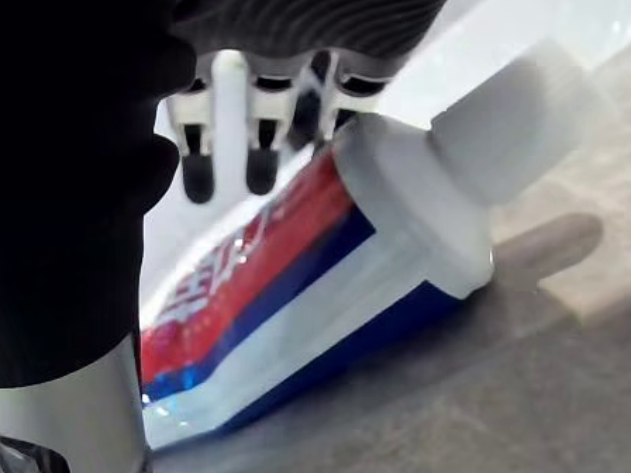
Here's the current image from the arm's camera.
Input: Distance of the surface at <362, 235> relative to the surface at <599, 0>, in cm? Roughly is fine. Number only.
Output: 35
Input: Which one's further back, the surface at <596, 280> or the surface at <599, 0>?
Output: surface at <599, 0>
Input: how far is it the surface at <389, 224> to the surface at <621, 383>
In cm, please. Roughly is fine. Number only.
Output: 5
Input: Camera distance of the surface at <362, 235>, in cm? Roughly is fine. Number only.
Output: 11
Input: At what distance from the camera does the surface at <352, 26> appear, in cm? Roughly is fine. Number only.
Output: 7
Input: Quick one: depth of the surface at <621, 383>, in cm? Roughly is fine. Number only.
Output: 9
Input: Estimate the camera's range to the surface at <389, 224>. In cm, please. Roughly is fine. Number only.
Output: 10
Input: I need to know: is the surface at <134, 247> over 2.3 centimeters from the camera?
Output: Yes
